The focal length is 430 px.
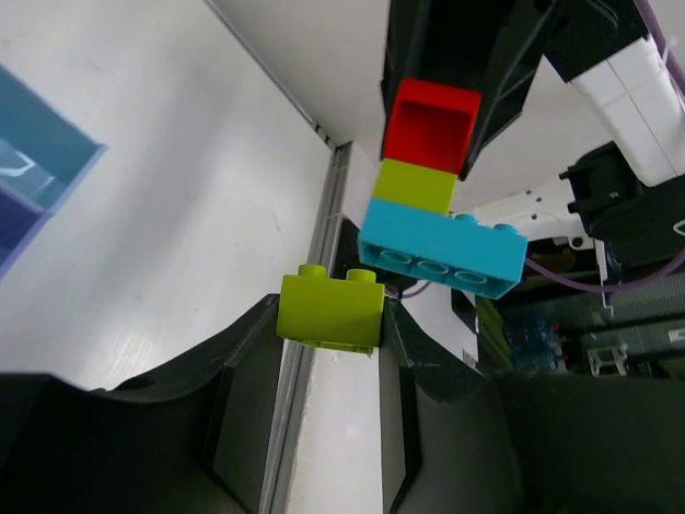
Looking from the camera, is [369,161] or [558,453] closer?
[558,453]

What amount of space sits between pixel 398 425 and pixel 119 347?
14.00 inches

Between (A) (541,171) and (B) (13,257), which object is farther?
(A) (541,171)

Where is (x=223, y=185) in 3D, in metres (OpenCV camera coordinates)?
(-0.143, -0.087, 0.519)

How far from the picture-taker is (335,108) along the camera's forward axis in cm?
76.0

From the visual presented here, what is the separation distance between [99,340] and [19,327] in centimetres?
5.8

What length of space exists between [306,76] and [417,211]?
62.0 cm

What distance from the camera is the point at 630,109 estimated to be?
352mm

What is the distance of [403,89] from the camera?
17.3 centimetres

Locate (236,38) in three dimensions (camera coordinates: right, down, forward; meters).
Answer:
(-0.154, -0.318, 0.622)

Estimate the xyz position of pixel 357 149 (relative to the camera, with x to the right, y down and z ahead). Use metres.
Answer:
(0.028, -0.205, 0.820)

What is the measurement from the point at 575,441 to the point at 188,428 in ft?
0.17

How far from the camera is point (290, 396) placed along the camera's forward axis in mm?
516

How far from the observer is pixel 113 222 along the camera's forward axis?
15.36 inches

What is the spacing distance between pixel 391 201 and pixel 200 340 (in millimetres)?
325

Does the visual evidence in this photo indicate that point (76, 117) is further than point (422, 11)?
Yes

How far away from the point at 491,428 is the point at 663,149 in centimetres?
45.6

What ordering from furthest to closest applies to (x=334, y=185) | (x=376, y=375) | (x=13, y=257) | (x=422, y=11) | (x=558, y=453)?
1. (x=334, y=185)
2. (x=376, y=375)
3. (x=13, y=257)
4. (x=422, y=11)
5. (x=558, y=453)

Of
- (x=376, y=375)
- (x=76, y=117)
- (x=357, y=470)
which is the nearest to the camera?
(x=76, y=117)

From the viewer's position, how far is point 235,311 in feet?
1.58

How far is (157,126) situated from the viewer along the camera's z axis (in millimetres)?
459

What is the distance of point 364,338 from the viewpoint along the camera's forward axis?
12.6 centimetres

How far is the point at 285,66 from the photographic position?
70.4cm
